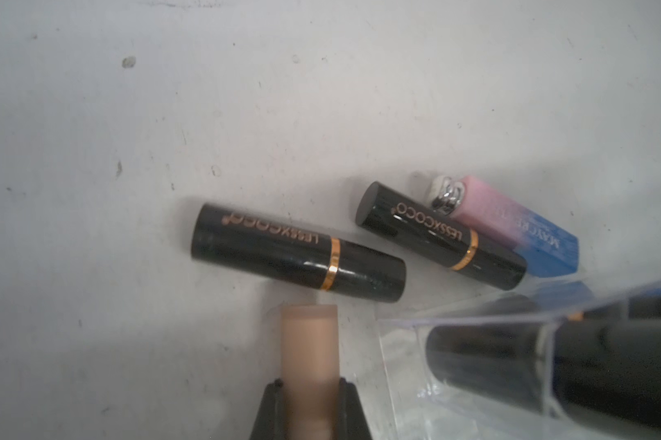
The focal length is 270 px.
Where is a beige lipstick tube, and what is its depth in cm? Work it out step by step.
Pixel: (319, 368)
Endpoints: (283, 383), (338, 383)
Apparent size = 338 - 283 = 55 px
Actual size ~ 1.8 cm
Depth = focal length * actual size / apparent size = 270 * 1.8 / 55 = 8.8 cm
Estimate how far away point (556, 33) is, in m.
0.208
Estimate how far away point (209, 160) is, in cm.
11.6
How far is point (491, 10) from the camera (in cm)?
19.2
